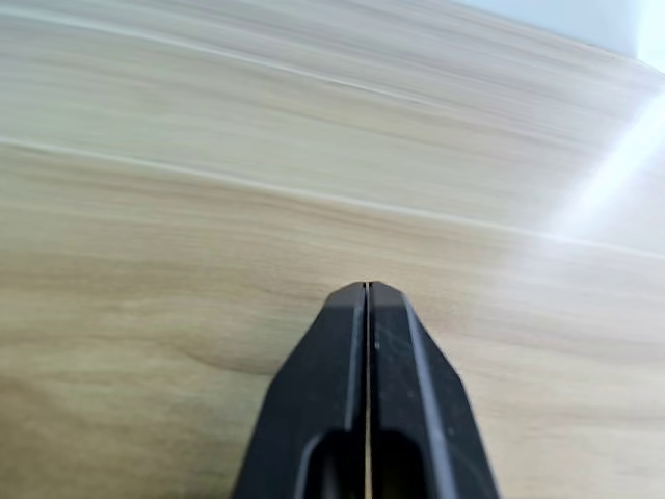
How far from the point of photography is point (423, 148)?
7.29 inches

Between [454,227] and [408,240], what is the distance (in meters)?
0.028

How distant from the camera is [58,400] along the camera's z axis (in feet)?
0.259

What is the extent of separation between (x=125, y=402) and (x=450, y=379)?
82mm

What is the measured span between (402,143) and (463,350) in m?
0.124

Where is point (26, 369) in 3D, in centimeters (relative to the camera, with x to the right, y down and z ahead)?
(-8.2, 2.7, 8.1)

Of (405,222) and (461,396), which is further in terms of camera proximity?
(405,222)

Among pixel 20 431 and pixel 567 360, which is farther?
pixel 567 360

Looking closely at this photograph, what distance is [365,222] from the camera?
5.46 inches

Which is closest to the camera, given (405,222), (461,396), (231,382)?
(461,396)

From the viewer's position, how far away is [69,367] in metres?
0.084

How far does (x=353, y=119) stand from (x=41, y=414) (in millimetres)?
186

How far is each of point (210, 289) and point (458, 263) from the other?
10.0 centimetres

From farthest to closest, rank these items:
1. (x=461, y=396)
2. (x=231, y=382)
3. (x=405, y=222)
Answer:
(x=405, y=222) → (x=231, y=382) → (x=461, y=396)

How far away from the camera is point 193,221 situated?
0.121m

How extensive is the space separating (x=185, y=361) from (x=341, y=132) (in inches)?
5.55

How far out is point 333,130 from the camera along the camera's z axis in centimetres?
17.6

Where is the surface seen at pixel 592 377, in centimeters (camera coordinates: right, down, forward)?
(9.2, 4.0, 11.4)

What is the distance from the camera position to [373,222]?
140 millimetres

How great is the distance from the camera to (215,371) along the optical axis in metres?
0.091

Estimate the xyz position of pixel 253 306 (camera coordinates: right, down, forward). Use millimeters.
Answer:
(-29, 13, 105)

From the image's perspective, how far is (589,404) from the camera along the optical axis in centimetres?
10.7

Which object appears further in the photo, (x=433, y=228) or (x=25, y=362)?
(x=433, y=228)
